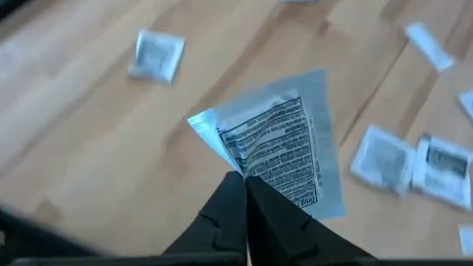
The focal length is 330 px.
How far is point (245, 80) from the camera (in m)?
0.332
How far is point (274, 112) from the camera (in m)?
0.109
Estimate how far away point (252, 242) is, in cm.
8.9
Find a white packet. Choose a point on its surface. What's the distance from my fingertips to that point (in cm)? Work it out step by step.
Where the fingertips would meet: pixel (249, 189), depth: about 11.0 cm
White packet: pixel (383, 162), depth: about 29.6 cm
Ahead = object depth - fingertip depth = 29.6 - 11.0 = 18.6 cm
Right of the fingertips: about 13.8 cm
Down from the fingertips: about 0.9 cm
Straight-line distance = sqrt(ahead^2 + right^2 + down^2) = sqrt(18.6^2 + 13.8^2 + 0.9^2) = 23.2 cm
